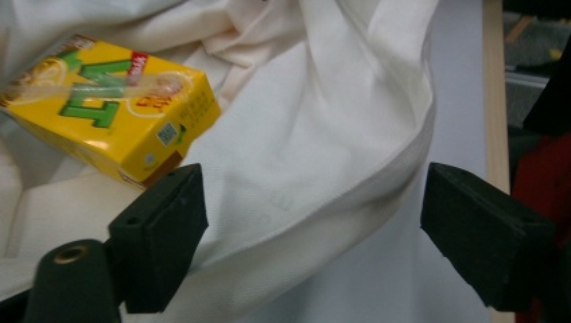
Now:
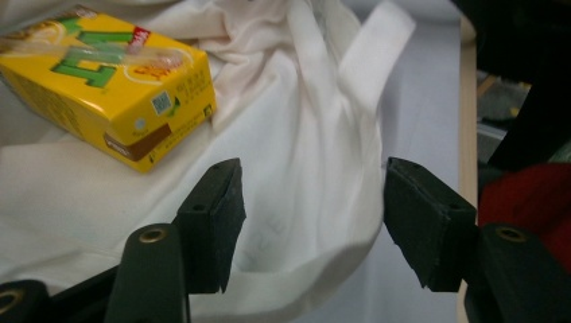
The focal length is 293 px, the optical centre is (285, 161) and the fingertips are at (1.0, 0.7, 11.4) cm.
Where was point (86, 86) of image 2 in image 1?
[93, 128]
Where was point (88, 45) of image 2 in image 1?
[90, 80]
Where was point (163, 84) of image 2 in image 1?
[166, 115]
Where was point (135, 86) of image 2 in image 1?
[139, 122]
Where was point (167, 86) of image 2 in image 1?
[170, 116]
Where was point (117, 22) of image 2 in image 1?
[114, 48]
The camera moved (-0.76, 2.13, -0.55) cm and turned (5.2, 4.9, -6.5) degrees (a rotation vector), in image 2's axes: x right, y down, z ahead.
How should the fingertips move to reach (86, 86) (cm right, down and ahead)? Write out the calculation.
Match in image 1: (93, 128)
Lens distortion: small
With the camera's turn undone = (93, 128) rotated by (-5.2, -4.9, 6.5) degrees = (61, 129)
Parallax in y = 129 − 86 = 43 px
Pixels from centre = 129 − 161 = -32 px
Depth = (focal length × move down − pixels from centre × move ahead) / parallax = (293 × 2.13 − (-32) × (-0.55)) / 43 = (624.09 − 17.6) / 43 = 606.49 / 43 = 14.1 cm
Right of the camera ≈ -9.7 cm
Down from the camera ≈ -3.7 cm
Offset = (right, down, depth) − fingertips = (-9.7, -3.7, 14.1) − (1.0, 0.7, 11.4) = (-10.7, -4.4, 2.7) cm
Between the fingers? no
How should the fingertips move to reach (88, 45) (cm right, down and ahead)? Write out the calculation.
Match in image 1: (90, 80)
Lens distortion: small
With the camera's turn undone = (90, 80) rotated by (-5.2, -4.9, 6.5) degrees = (67, 80)
Parallax in y = 80 − 45 = 35 px
Pixels from centre = 80 − 161 = -81 px
Depth = (focal length × move down − pixels from centre × move ahead) / parallax = (293 × 2.13 − (-81) × (-0.55)) / 35 = (624.09 − 44.55) / 35 = 579.54 / 35 = 16.6 cm
Right of the camera ≈ -11.3 cm
Down from the camera ≈ -6.7 cm
Offset = (right, down, depth) − fingertips = (-11.3, -6.7, 16.6) − (1.0, 0.7, 11.4) = (-12.3, -7.4, 5.2) cm
Between the fingers? no
